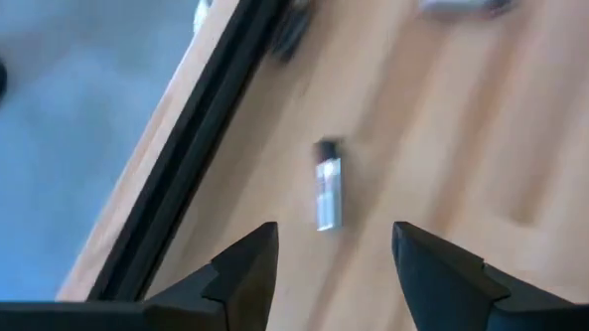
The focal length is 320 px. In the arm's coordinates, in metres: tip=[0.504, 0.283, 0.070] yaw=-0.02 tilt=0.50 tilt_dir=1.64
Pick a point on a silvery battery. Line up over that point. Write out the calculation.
Silvery battery: pixel (329, 195)
Where the gripper would land: (336, 235)
Gap right in the image ≈ -0.003 m
Gap up in the image ≈ 0.022 m
Image right, in the arm's axes = (cos(yaw), sin(yaw)) = (cos(-0.02), sin(-0.02)) = (1.000, -0.020)
Image up, in the arm's axes = (-sin(yaw), cos(yaw)) = (0.020, 1.000)
Move = gap right × image right + gap up × image up = -0.003 × (1.000, -0.020) + 0.022 × (0.020, 1.000) = (-0.003, 0.022) m
Goal = tip + move = (0.504, 0.283) + (-0.003, 0.022) = (0.501, 0.305) m
Length of the move = √((-0.003)² + 0.022²) = 0.022 m
Already lined up (within 0.02 m)? 0.022 ≥ 0.02, so no
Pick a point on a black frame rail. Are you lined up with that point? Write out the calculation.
Black frame rail: pixel (205, 149)
Where the gripper would land: (336, 235)
Gap right in the image ≈ -0.070 m
Gap up in the image ≈ 0.046 m
Image right, in the arm's axes = (cos(yaw), sin(yaw)) = (cos(-0.02), sin(-0.02)) = (1.000, -0.020)
Image up, in the arm's axes = (-sin(yaw), cos(yaw)) = (0.020, 1.000)
Move = gap right × image right + gap up × image up = -0.070 × (1.000, -0.020) + 0.046 × (0.020, 1.000) = (-0.069, 0.047) m
Goal = tip + move = (0.504, 0.283) + (-0.069, 0.047) = (0.435, 0.330) m
Length of the move = √((-0.069)² + 0.047²) = 0.083 m
Lined up (within 0.02 m)? 0.083 ≥ 0.02, so no
